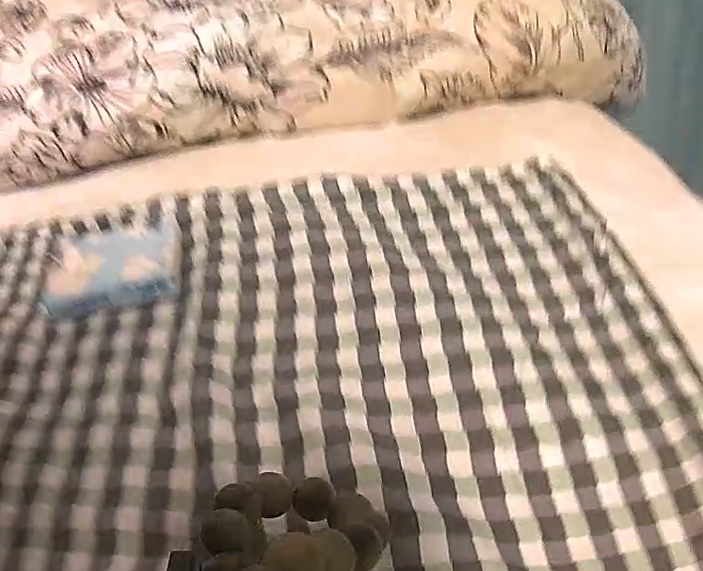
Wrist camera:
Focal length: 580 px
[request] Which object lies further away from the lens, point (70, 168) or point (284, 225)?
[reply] Point (70, 168).
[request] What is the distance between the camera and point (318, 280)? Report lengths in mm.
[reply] 292 mm.
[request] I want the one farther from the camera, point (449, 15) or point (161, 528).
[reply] Point (449, 15).
